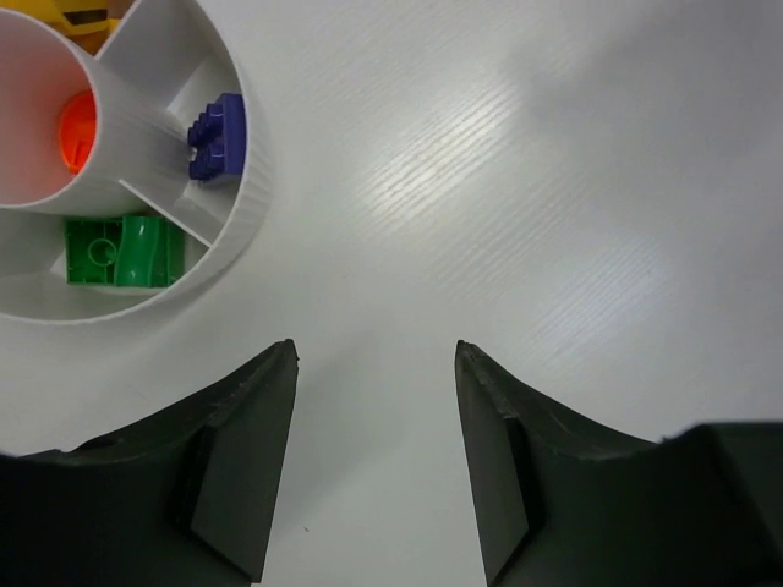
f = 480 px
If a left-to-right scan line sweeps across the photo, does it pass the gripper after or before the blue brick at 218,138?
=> after
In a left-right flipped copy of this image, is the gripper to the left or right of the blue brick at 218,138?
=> left
